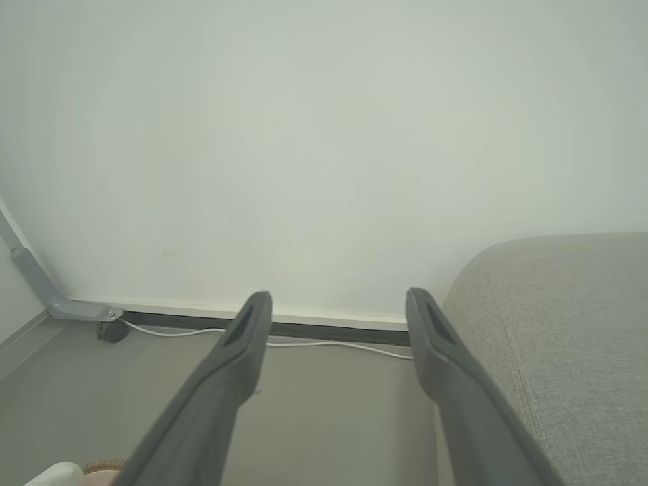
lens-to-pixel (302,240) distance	26.0in
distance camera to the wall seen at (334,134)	21.4in
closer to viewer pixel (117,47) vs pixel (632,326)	pixel (632,326)
